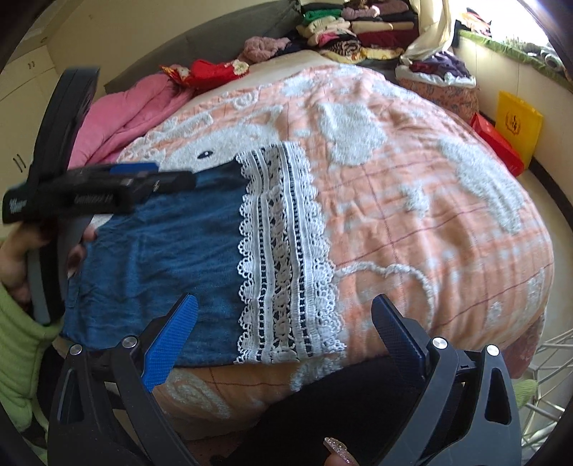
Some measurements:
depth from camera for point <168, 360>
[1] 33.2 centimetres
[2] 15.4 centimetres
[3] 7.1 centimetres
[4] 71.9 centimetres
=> 3
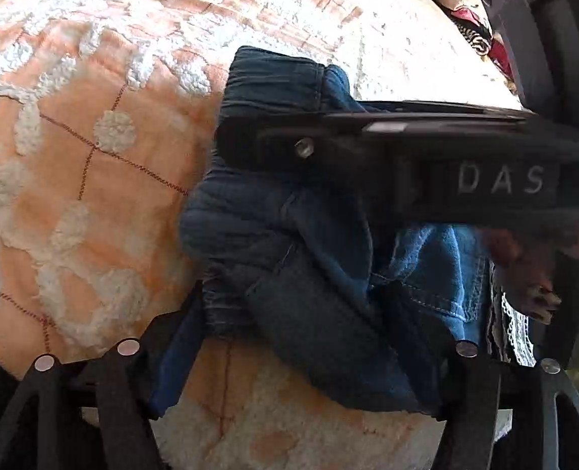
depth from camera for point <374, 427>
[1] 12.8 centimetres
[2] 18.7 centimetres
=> 1
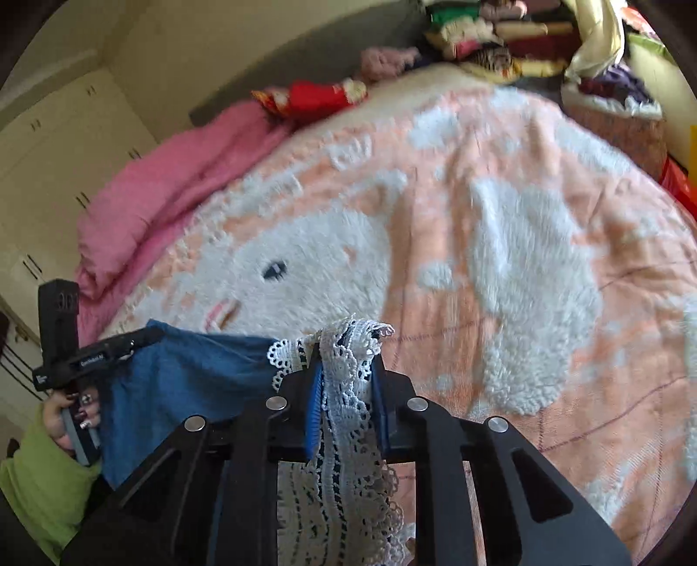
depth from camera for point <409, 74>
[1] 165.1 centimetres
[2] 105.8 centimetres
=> 2
